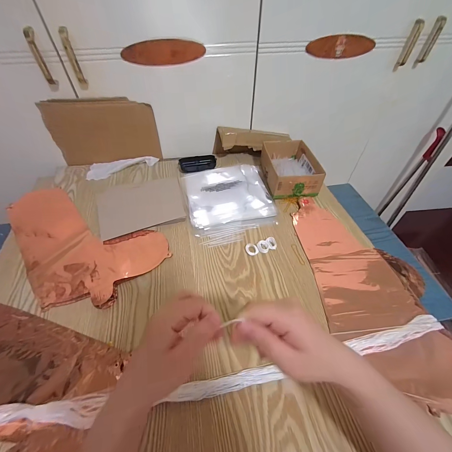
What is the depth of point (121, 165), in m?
0.663
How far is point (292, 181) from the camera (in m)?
0.598
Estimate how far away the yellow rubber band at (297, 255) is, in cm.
48.0
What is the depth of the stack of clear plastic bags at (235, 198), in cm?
59.2
